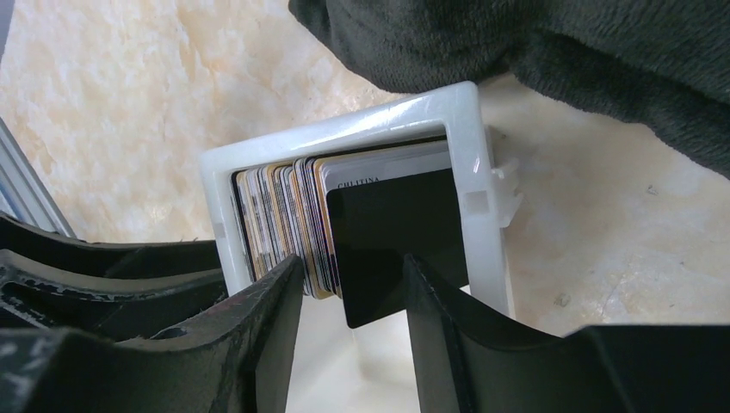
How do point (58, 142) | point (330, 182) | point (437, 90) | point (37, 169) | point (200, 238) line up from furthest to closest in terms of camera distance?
point (37, 169), point (58, 142), point (200, 238), point (330, 182), point (437, 90)

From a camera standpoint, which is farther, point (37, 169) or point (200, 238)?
point (37, 169)

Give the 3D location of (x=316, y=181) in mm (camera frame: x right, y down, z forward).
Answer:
(-18, -10, 134)

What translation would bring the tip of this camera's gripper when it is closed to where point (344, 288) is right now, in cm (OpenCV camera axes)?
(-0.4, 0.9, -1.2)

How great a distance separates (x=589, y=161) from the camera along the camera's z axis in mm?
161

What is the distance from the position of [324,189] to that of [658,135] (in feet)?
0.386

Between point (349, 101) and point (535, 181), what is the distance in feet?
0.350

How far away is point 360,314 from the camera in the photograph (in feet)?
0.459

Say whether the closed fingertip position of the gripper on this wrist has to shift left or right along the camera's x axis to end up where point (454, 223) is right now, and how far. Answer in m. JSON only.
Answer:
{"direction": "right", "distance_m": 0.039}

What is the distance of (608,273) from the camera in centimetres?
16.6

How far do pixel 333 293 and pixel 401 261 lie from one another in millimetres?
29

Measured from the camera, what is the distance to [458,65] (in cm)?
13.8

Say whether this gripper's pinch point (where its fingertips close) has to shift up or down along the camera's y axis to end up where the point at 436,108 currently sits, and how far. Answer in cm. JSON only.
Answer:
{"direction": "up", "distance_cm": 5.0}

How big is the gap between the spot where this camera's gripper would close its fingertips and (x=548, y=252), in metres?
0.095

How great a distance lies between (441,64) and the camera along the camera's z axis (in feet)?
0.455

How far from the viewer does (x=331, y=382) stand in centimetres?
25.3

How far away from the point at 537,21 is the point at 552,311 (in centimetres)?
13.2

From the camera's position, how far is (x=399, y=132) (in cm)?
11.7

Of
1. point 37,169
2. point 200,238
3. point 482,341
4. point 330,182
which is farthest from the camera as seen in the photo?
point 37,169

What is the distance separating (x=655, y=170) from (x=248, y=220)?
17.0cm

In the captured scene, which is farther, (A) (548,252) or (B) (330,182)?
(A) (548,252)

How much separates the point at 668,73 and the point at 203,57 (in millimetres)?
255

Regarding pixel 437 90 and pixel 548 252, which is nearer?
pixel 437 90

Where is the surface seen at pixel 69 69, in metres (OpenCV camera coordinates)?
(-0.264, -0.125, 0.328)

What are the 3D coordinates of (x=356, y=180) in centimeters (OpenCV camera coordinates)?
(-0.3, -1.0, 13.3)

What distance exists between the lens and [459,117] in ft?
0.350

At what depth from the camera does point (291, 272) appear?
12.2 cm
